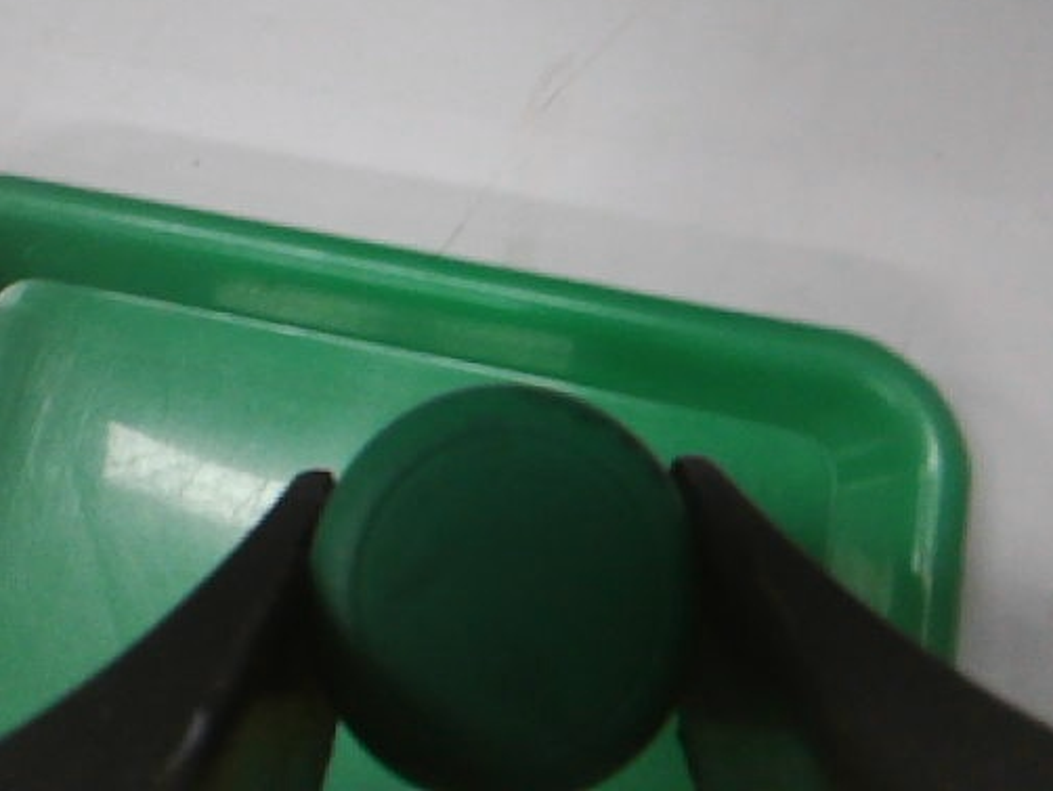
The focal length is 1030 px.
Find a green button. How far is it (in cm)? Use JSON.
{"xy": [504, 569], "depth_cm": 9.4}
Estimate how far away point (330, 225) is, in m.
0.263
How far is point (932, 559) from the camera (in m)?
0.215
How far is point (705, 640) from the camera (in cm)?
9.6
